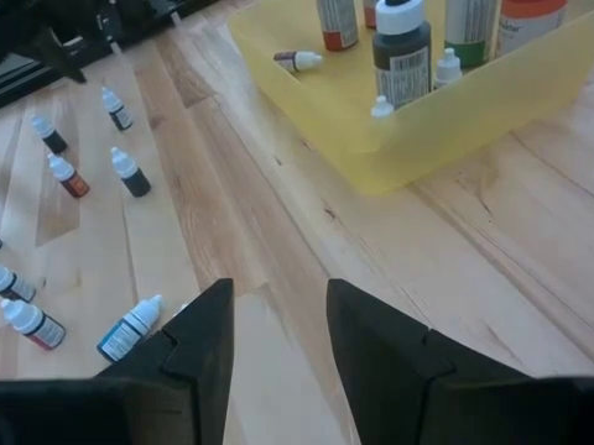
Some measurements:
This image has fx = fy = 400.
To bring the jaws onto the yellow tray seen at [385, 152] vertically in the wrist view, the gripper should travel 0.5 inches up.
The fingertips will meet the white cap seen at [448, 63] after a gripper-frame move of 5.1 inches right, 2.5 inches up and 7.8 inches forward.
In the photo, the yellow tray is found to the right of the gripper.
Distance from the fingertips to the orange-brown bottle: 12.8 inches.
